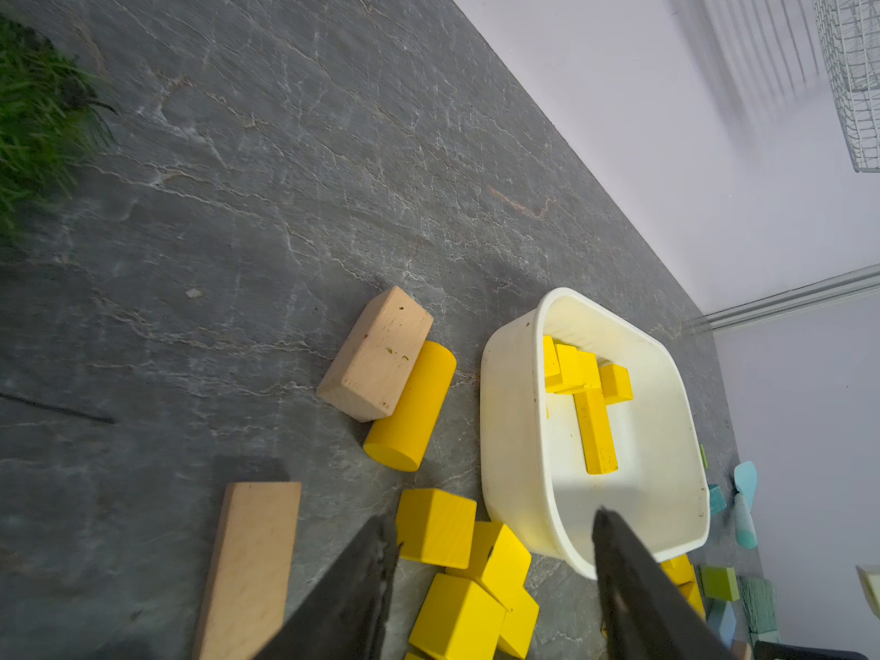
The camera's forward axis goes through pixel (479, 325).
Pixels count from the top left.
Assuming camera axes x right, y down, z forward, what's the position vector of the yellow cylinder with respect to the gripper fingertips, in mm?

(-38, -12, 93)

